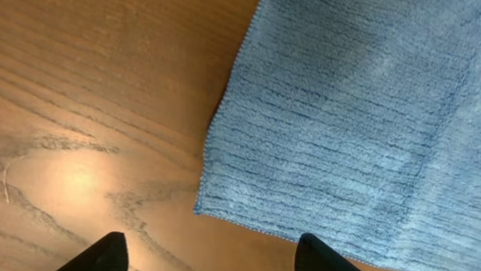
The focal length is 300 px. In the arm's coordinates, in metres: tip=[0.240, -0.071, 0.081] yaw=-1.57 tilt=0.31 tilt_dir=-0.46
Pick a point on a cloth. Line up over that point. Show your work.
Cloth: at (350, 146)
Where the gripper would land: (186, 170)
Offset right in the picture ≈ 0.108 m
Offset up in the picture ≈ 0.014 m
Picture right, in the arm's axes = (cos(yaw), sin(yaw)) = (cos(-1.57), sin(-1.57)) = (0.001, -1.000)
Picture up, in the arm's axes = (-sin(yaw), cos(yaw)) = (1.000, 0.001)
Move = offset right × picture right + offset up × picture up = 0.108 × (0.001, -1.000) + 0.014 × (1.000, 0.001) = (0.014, -0.108) m
Goal = tip + move = (0.240, -0.071) + (0.014, -0.108) = (0.254, -0.179) m
Length of the move = √(0.014² + (-0.108)²) = 0.109 m
Lined up before moving (within 0.02 m)? 0.109 ≥ 0.02, so no
